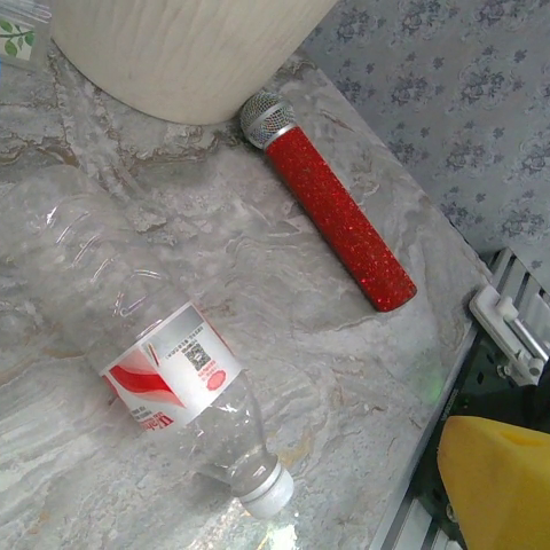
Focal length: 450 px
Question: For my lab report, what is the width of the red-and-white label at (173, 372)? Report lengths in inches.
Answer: It measures about 2.4 in.

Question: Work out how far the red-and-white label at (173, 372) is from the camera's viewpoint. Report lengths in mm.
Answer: About 227 mm.

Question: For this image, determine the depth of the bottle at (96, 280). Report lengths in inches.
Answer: 9.2 in, roughly.

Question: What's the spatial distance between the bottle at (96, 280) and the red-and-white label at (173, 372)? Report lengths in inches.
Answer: Looks like 2.4 in.

